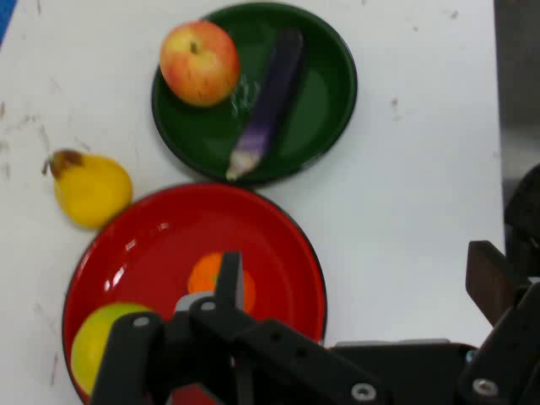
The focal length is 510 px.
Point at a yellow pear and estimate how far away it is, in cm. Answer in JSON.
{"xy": [93, 185], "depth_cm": 47.7}
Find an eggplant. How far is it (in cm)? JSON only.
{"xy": [278, 89], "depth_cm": 51.3}
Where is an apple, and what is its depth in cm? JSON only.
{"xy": [199, 62], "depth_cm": 50.8}
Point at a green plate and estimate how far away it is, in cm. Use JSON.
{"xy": [201, 135], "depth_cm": 54.5}
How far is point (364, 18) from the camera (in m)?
0.59
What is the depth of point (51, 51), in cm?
61.6
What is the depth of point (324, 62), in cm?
55.3
